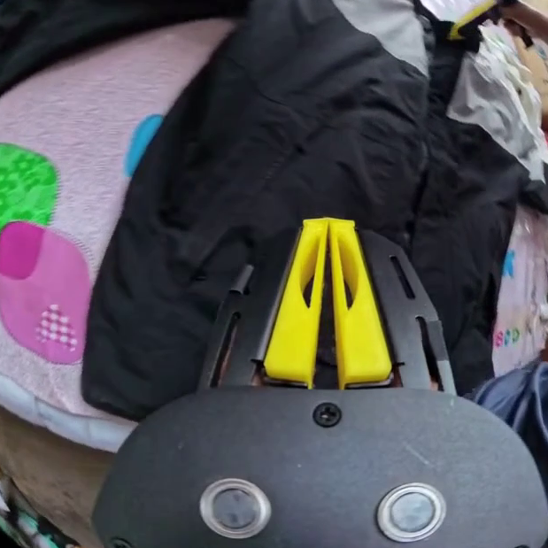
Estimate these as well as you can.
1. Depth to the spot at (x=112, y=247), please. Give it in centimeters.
around 20.6 cm
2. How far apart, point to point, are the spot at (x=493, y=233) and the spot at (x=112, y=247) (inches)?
around 20.9 in
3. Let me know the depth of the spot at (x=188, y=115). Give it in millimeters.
around 207 mm
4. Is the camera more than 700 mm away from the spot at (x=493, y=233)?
nope
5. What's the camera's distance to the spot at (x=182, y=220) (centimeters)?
around 22.6 cm
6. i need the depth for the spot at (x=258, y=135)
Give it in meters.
around 0.230 m
